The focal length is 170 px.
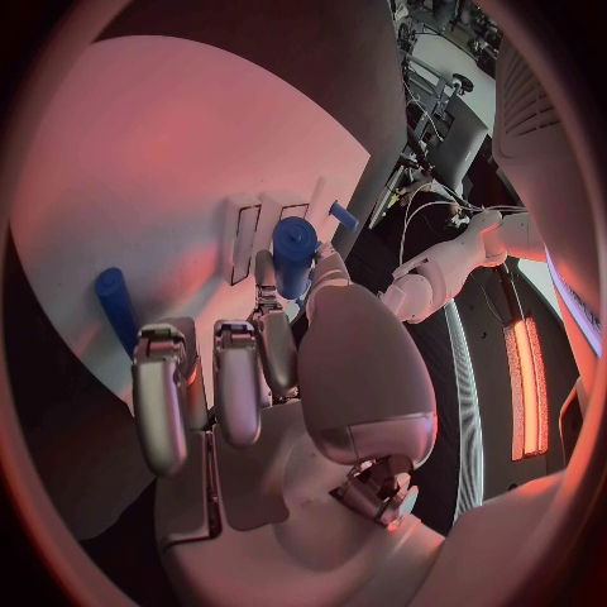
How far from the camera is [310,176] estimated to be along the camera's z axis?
14.9 cm

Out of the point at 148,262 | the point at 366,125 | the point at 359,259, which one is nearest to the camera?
the point at 148,262

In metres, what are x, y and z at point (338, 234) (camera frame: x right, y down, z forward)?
(0.094, -0.131, 0.388)

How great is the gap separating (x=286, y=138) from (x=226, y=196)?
54mm

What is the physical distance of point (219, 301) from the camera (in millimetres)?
145

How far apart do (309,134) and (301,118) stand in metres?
0.017

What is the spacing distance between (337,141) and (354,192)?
177mm

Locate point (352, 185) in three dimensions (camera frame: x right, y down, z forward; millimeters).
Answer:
(91, -160, 255)

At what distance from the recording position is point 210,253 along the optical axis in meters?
0.106

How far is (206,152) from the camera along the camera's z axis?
0.064 metres

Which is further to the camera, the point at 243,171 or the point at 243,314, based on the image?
the point at 243,314

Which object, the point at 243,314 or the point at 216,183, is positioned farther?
the point at 243,314

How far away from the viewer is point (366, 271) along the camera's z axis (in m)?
1.721

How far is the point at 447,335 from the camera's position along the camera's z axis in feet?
6.409

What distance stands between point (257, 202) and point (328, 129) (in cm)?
9.6

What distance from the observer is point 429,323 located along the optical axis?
1.866m

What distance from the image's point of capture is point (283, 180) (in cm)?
12.3
